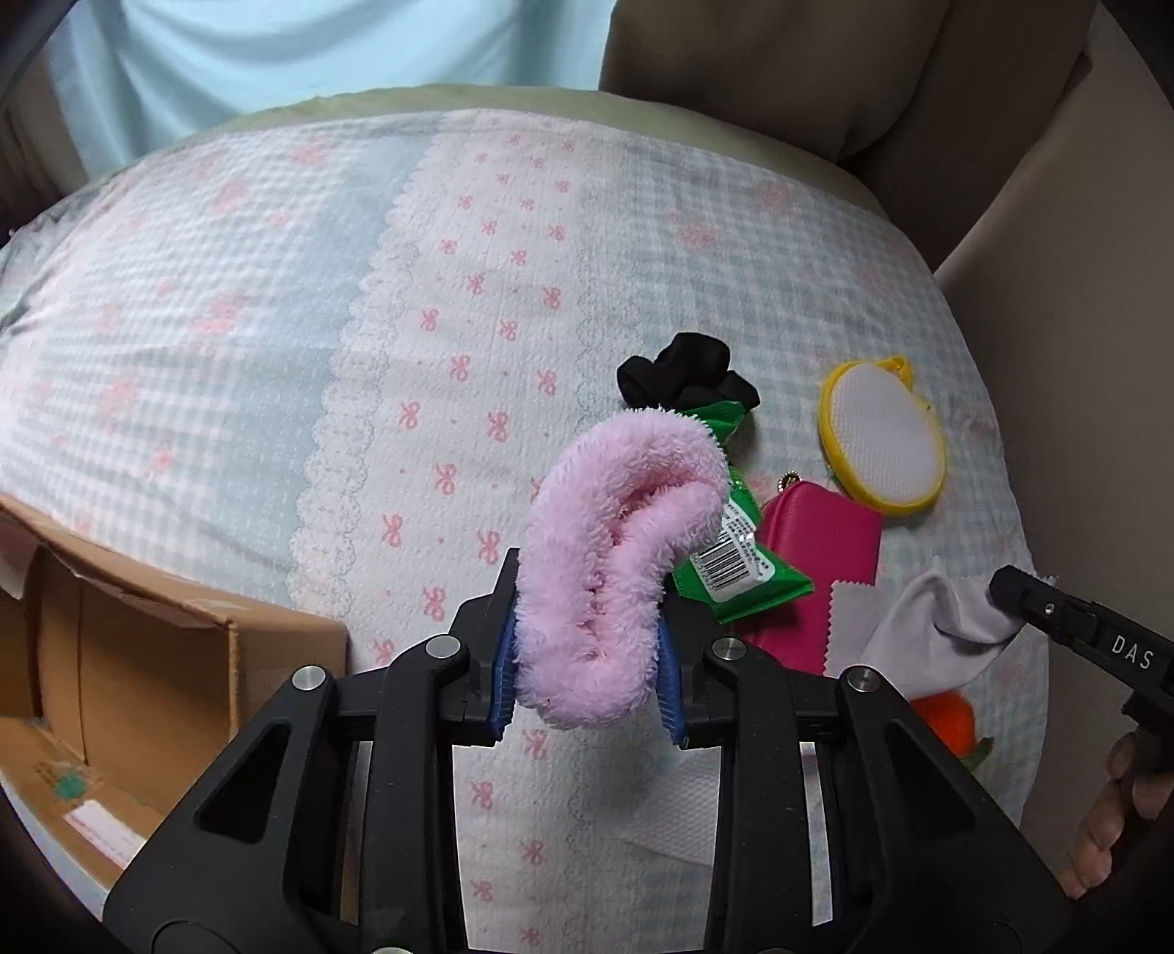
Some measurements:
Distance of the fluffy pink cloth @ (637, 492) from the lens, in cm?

It's 10.0 cm away.

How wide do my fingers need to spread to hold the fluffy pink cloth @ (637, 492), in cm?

3.2 cm, roughly.

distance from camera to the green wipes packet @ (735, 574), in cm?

The camera is 16.4 cm from the green wipes packet @ (735, 574).

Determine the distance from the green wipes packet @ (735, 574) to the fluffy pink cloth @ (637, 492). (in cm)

Around 8.8 cm, point to point.

